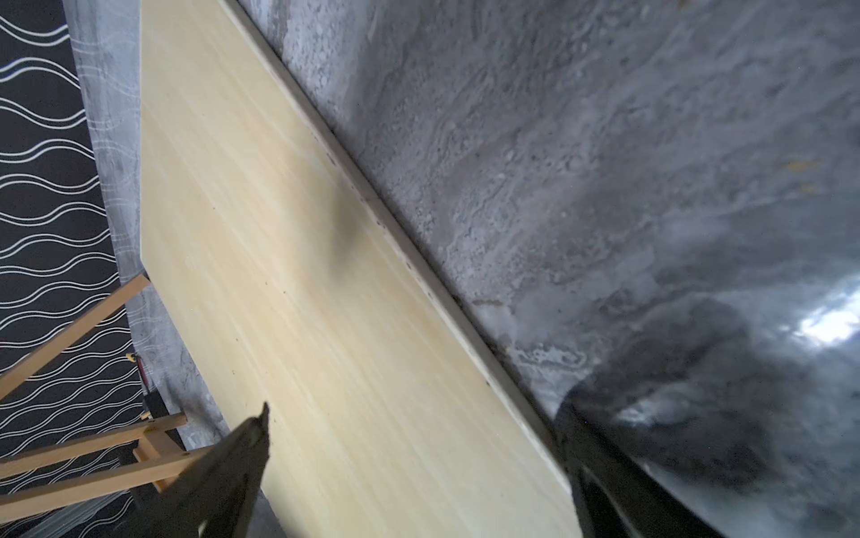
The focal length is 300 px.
wrist-cam gripper alignment to the wooden easel seen at (162, 460) = left: 245 mm; down: 199 mm
fingertips to the pale board seen at (320, 323) = 75 mm
